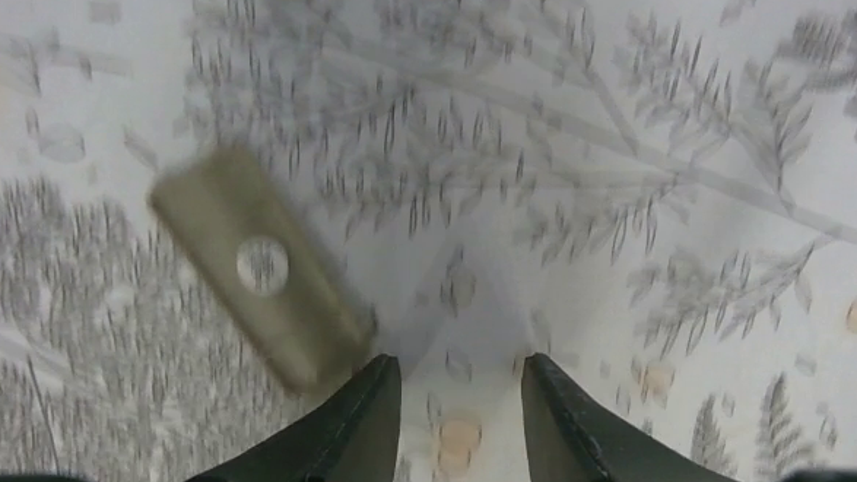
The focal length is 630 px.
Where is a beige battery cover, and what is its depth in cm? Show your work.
Position in the image: (240, 234)
Endpoints: (222, 302), (311, 238)
Span in pixels = √((311 − 222)² + (302 − 238)²) = 110 px
Physical span ≈ 2.5 cm
Distance from the camera = focal length × physical span ÷ span in pixels = 630 × 2.5 ÷ 110 = 14.3 cm
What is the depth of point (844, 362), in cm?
16.6
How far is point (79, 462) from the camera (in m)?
0.149
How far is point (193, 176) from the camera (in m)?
0.133
